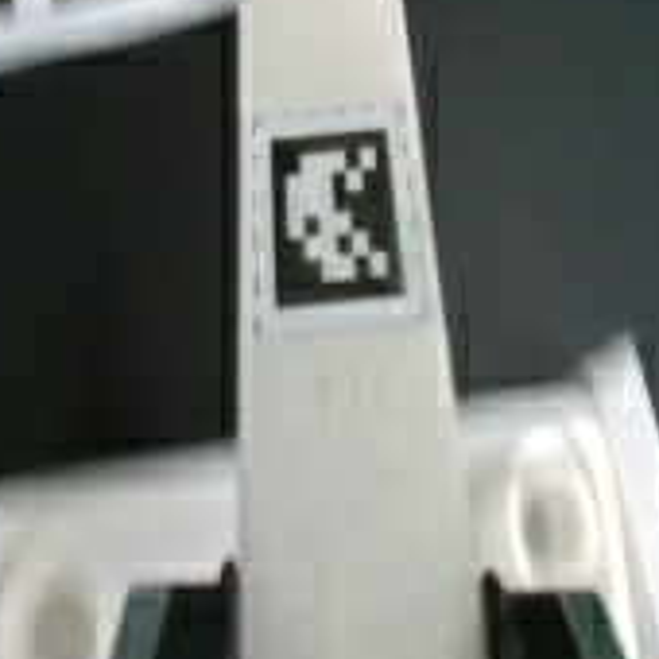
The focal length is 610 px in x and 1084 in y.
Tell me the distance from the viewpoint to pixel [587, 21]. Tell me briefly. Close to 286 mm.
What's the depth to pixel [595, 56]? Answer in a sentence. I'd estimate 284 mm.
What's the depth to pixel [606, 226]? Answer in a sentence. It's roughly 270 mm from the lens.
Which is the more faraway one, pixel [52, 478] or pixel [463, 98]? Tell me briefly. Looks like pixel [463, 98].
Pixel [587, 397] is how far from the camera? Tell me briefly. Roughly 240 mm.
